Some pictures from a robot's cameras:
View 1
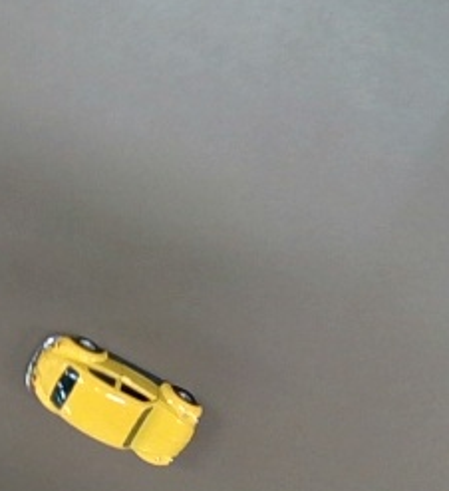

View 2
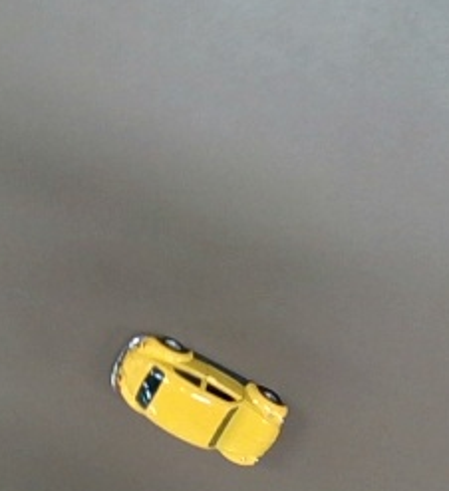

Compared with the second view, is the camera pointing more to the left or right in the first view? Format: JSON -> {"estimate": "right"}
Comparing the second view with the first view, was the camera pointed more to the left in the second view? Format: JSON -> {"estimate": "yes"}
